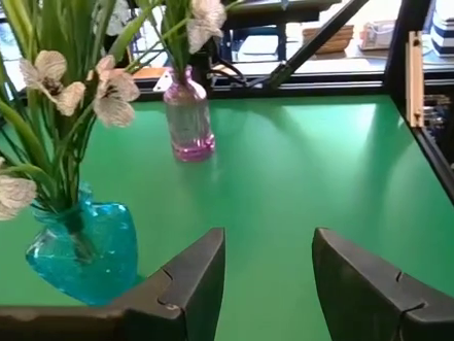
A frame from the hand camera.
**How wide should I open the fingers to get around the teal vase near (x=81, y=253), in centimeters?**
It's about 8.8 cm across.

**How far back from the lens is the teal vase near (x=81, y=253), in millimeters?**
Somewhere near 274 mm.

